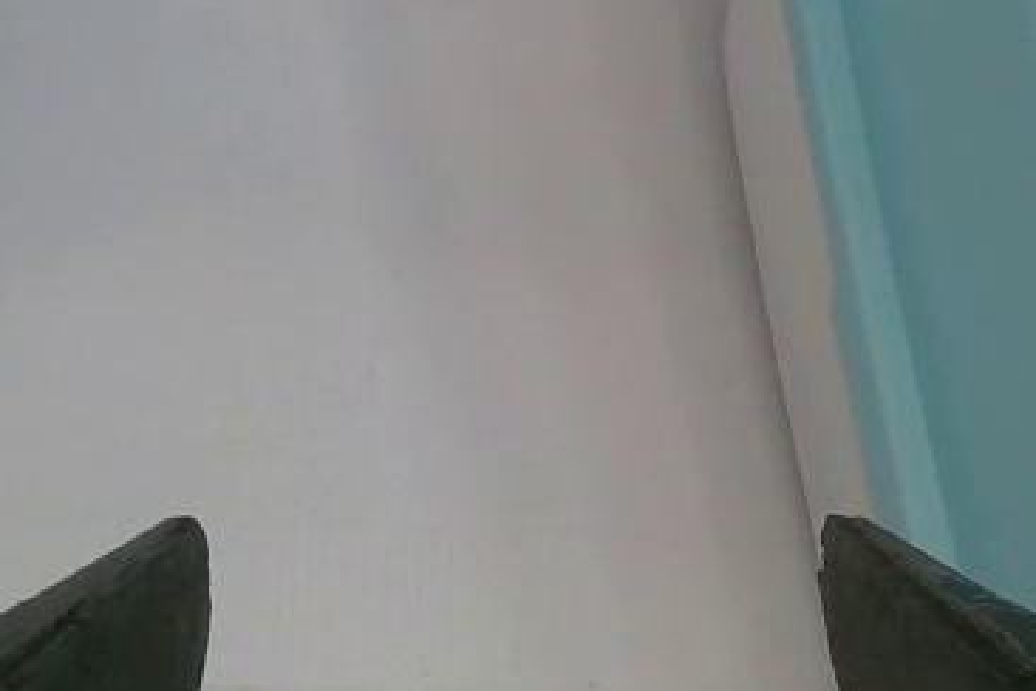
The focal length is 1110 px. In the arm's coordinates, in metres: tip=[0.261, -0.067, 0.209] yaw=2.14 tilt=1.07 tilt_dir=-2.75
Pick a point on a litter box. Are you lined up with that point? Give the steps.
Litter box: at (952, 171)
Going straight down, the gripper lands at: (322, 573)
Offset right in the image ~ 0.140 m
Offset up in the image ~ 0.099 m
Image right, in the arm's axes = (cos(yaw), sin(yaw)) = (cos(2.14), sin(2.14)) = (-0.539, 0.842)
Image up, in the arm's axes = (-sin(yaw), cos(yaw)) = (-0.842, -0.539)
Move = offset right * image right + offset up * image up = 0.140 * (-0.539, 0.842) + 0.099 * (-0.842, -0.539) = (-0.159, 0.065) m
New position = tip + move = (0.261, -0.067) + (-0.159, 0.065) = (0.102, -0.002) m
Distance to move = sqrt((-0.159)**2 + 0.065**2) = 0.172 m
Lined up (within 0.02 m)? 0.172 >= 0.02, so no
